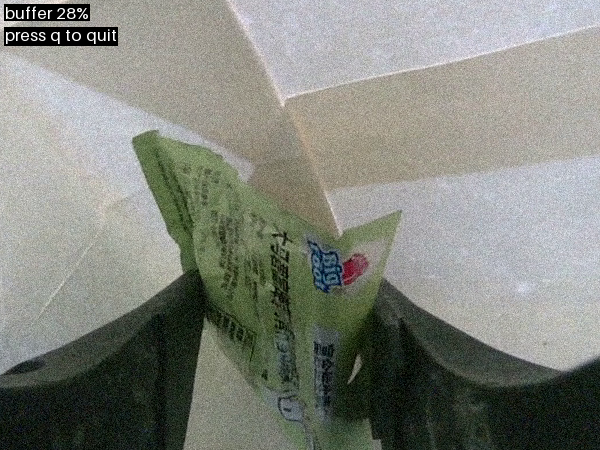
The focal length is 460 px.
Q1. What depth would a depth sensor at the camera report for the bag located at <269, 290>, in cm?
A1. 12 cm

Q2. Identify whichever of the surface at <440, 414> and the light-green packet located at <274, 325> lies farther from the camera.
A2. The light-green packet located at <274, 325>

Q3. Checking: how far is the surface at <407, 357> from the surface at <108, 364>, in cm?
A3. 5 cm

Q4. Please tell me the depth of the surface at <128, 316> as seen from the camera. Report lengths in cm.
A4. 10 cm

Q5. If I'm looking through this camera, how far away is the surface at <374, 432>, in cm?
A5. 12 cm

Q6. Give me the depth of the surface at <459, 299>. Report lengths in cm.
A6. 17 cm

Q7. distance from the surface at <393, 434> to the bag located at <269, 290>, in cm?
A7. 4 cm

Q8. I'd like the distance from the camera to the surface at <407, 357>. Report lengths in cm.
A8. 9 cm

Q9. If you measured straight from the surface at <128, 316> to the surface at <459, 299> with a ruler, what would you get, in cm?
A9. 12 cm

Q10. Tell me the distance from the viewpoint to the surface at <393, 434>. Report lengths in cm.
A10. 10 cm

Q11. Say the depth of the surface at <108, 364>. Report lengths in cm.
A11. 8 cm

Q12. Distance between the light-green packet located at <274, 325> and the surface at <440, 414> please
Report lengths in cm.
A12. 6 cm

